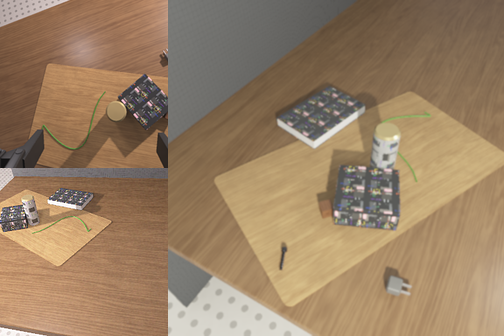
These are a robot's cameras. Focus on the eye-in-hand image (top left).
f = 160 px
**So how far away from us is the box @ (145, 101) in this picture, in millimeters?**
Maybe 469 millimeters.

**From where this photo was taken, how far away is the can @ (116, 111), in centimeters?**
Somewhere near 41 centimeters.

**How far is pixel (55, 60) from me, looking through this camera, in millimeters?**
Pixel (55, 60) sits about 634 millimeters away.

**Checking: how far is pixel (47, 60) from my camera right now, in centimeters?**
I'd say 64 centimeters.

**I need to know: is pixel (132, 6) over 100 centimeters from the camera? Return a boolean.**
False

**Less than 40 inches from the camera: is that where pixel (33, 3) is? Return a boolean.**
False

